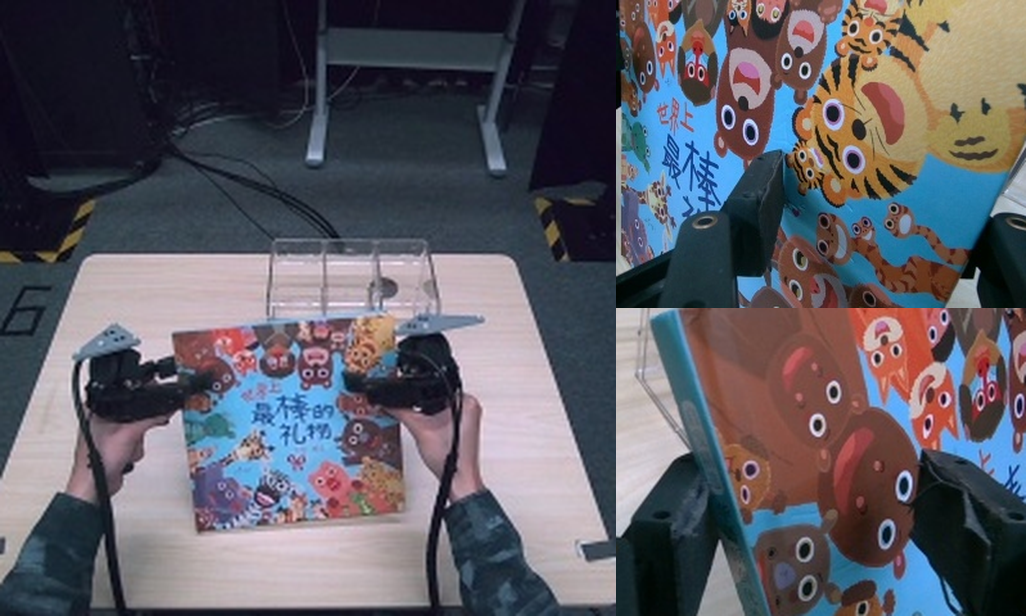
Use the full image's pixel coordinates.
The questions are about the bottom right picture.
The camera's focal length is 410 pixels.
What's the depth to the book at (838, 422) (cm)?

About 9.6 centimetres.

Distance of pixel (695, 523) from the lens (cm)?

About 7.5 centimetres.

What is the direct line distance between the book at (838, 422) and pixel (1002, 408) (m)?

About 0.117 metres.

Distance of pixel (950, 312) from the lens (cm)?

About 14.2 centimetres.

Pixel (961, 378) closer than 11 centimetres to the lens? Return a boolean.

False

